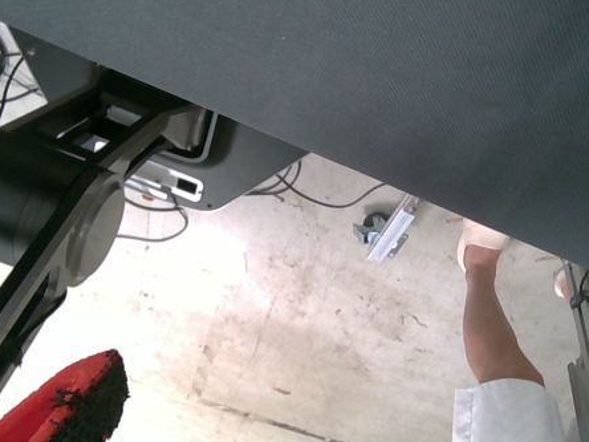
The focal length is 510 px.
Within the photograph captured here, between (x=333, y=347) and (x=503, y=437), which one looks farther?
(x=333, y=347)

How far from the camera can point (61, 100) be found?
25.95 inches

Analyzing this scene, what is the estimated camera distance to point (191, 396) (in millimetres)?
2191

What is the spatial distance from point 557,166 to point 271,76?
103 mm

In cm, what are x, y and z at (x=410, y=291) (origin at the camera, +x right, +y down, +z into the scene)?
(33.6, 20.3, 145.6)

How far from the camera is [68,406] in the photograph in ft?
0.25

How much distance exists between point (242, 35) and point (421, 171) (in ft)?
0.26

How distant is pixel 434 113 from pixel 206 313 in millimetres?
1658

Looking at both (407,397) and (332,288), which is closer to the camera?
(332,288)

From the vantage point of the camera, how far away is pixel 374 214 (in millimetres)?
1274

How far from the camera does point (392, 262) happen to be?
1394 mm

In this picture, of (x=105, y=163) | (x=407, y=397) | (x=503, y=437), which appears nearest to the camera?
(x=105, y=163)

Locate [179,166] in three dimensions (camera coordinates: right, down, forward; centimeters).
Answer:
(-20.3, -9.6, 93.5)

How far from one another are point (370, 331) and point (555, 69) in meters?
1.53

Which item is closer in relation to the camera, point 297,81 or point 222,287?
point 297,81

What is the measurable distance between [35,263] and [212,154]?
51.2 centimetres

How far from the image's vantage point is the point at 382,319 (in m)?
1.57

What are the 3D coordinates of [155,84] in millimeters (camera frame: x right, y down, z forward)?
(-49, -48, 187)

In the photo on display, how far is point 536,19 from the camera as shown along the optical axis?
145mm

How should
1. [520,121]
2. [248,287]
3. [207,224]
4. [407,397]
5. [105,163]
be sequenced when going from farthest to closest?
[407,397] → [248,287] → [207,224] → [105,163] → [520,121]

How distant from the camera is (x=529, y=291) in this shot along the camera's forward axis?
1.35 m

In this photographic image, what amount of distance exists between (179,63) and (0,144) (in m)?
0.37

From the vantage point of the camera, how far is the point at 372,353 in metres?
1.70
